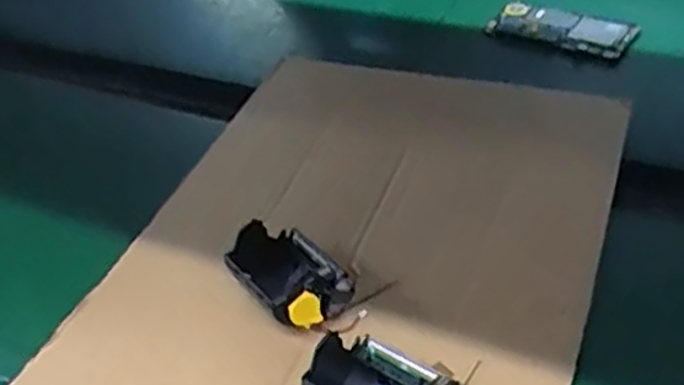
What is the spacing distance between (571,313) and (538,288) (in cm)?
2.4

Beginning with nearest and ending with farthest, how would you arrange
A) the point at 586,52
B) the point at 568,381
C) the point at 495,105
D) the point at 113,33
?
the point at 568,381
the point at 495,105
the point at 586,52
the point at 113,33

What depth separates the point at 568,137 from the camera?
0.577 meters

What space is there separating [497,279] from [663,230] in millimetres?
119

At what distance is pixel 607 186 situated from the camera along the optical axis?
0.554 m

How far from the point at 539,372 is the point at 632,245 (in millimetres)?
123

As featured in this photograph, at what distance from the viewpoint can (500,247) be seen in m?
0.509

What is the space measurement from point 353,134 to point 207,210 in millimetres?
131

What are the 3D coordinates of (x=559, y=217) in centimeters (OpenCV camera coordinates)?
(14.1, 1.6, 52.7)

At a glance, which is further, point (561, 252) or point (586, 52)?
point (586, 52)

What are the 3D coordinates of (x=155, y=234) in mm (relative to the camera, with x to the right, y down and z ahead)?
(-128, 29, 535)

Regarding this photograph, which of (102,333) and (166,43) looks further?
(166,43)

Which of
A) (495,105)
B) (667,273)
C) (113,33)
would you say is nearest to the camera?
(667,273)

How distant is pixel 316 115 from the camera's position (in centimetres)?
62.7

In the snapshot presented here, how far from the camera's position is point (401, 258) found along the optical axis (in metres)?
0.513

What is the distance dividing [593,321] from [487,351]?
6.5 centimetres

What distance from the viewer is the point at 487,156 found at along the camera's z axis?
22.10 inches

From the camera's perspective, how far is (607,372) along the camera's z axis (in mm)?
443

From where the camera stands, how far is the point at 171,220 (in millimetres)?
544

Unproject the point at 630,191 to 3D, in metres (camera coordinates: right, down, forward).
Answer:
(0.194, -0.001, 0.552)

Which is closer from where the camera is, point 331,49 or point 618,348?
point 618,348

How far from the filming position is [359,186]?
56.8 cm

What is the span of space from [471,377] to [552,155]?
0.195 metres
